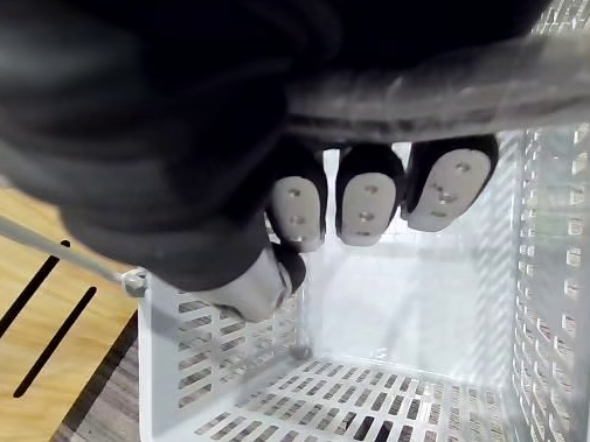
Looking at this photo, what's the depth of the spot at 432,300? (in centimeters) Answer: 37.3 cm
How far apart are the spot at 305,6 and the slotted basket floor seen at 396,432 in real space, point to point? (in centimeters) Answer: 28.7 cm
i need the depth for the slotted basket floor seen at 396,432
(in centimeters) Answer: 25.4 cm
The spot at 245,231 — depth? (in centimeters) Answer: 7.6 cm
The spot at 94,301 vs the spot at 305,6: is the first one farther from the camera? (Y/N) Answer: Y
